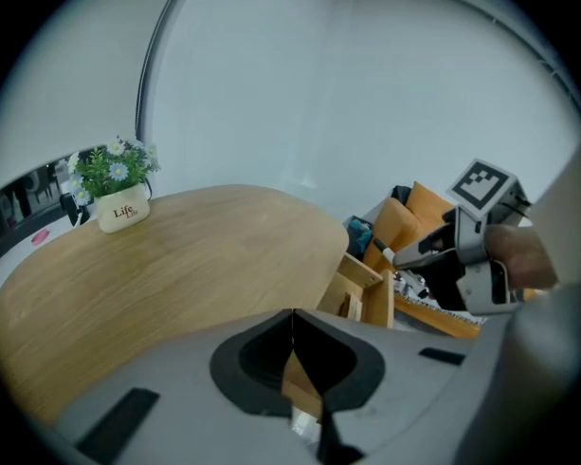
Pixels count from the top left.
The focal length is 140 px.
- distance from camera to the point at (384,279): 34.3 centimeters
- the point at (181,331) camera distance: 11.0 centimeters
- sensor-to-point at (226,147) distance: 57.5 centimeters
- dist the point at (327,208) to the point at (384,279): 92.5 centimeters
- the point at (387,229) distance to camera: 60.3 centimeters
